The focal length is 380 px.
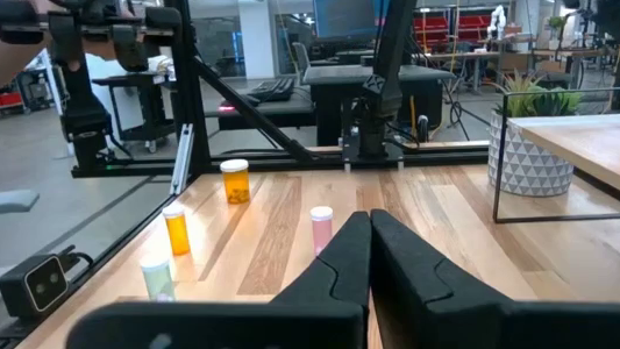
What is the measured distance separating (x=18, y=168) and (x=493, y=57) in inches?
182.25

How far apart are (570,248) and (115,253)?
58.1cm

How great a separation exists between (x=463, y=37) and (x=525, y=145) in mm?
4000

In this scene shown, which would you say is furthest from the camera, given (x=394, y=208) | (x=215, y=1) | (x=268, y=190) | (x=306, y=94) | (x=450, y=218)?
(x=215, y=1)

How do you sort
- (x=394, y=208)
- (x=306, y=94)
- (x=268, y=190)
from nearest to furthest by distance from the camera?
(x=394, y=208) < (x=268, y=190) < (x=306, y=94)

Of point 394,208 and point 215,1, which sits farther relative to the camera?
point 215,1

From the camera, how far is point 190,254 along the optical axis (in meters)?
0.504

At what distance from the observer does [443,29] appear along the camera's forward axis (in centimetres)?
397.5

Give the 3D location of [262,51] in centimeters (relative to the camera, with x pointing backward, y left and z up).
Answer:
(-403.2, 50.1, 131.0)

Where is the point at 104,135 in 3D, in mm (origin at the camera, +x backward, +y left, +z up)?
(-819, 431, 83)

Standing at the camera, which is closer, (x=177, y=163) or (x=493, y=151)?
(x=493, y=151)

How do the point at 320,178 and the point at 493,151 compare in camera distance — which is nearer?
the point at 493,151

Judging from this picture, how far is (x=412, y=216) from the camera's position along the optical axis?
55.4cm

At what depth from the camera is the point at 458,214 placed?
21.65 inches

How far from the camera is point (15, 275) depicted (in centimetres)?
38.1

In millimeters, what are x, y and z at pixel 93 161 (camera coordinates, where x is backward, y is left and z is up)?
(-823, 453, 29)

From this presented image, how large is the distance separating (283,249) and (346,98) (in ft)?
2.336

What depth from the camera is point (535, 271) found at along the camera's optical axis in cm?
40.5

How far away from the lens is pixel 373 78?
0.717 metres

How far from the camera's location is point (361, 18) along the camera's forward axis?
1206mm

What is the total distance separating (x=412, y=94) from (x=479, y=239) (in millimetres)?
779

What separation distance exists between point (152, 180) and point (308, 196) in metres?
0.377

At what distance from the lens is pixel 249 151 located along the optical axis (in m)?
0.895
